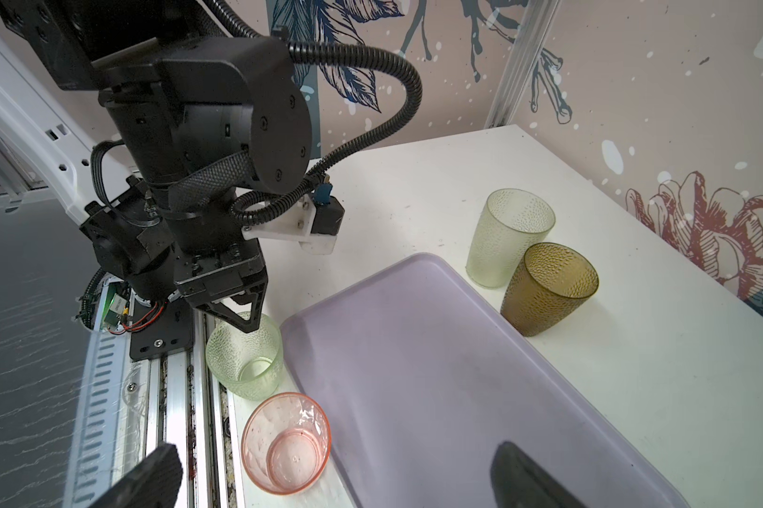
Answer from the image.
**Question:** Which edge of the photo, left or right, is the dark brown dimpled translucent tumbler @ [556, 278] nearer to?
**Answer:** right

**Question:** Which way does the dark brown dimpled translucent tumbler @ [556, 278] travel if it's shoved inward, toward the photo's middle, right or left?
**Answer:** left

